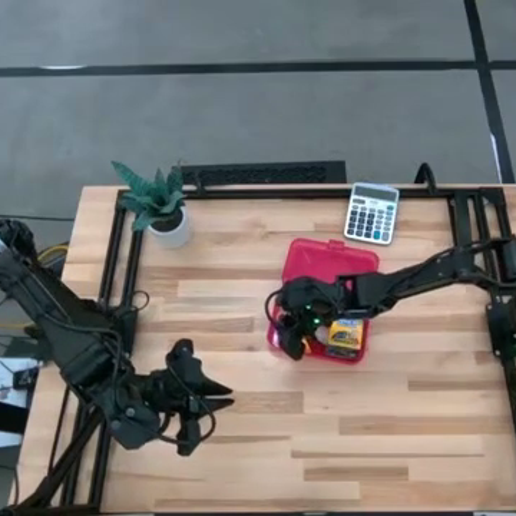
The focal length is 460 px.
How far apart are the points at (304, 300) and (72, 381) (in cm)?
37.7
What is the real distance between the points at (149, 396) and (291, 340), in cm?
28.5
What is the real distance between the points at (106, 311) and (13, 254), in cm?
29.5
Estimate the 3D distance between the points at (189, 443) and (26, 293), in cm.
31.6
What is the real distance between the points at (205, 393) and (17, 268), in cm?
34.5
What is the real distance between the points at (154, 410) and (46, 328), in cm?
19.5
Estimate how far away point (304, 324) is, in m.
0.91
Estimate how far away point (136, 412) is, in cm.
60.1
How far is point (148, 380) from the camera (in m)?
0.69
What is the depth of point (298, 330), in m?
0.90
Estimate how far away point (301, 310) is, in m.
0.89
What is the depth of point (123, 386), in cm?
64.0
